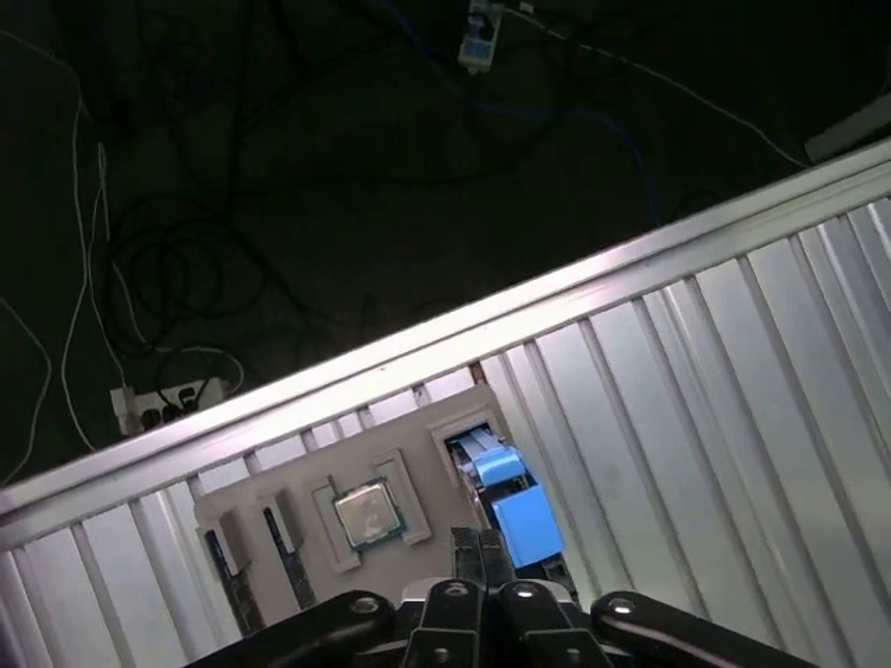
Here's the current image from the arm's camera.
### If the white power strip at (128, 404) is struck on the side facing toward the processor chip at (366, 508), which way does it get knocked from the camera's view, right or left?
Left

### When shrinking the frame from the left edge only, which survives the crop longest, the white power strip or the processor chip at (366, 508)?
The processor chip

